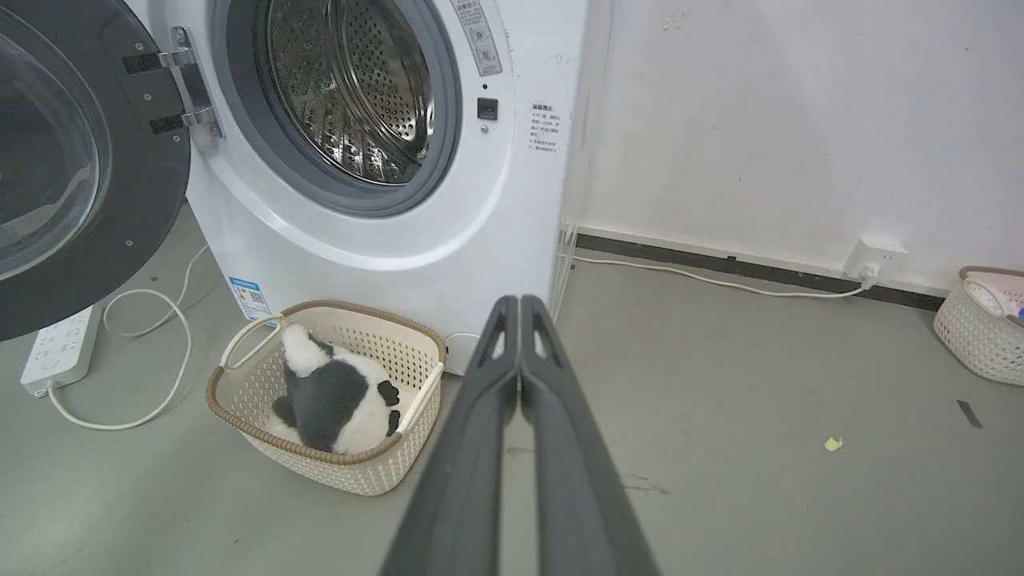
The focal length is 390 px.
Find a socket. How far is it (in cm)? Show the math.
Location: (880, 253)
Edge pixels: (849, 255), (904, 266)
Span in pixels = √((904 − 849)² + (266 − 255)²) = 56 px
Actual span ≈ 12.0 cm
Distance = focal length × actual span ÷ span in pixels = 390 × 12.0 ÷ 56 = 83.6 cm
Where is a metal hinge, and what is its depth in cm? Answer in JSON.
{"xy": [179, 58], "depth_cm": 47.7}
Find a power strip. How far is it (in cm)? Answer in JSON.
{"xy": [76, 337], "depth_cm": 74.0}
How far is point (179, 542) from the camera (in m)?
0.494
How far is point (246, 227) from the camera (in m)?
0.621
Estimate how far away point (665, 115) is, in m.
0.840
